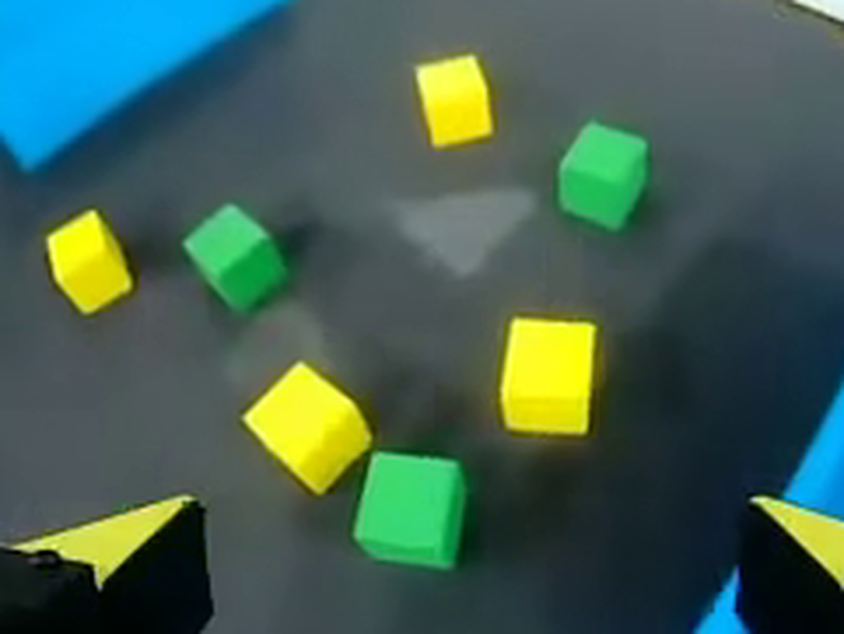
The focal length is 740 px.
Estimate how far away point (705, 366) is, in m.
0.281
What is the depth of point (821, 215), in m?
0.323
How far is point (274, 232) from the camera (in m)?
0.347
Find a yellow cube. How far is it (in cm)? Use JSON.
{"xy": [306, 425], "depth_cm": 24.8}
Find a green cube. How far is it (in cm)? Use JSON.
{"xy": [411, 506], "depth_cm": 22.5}
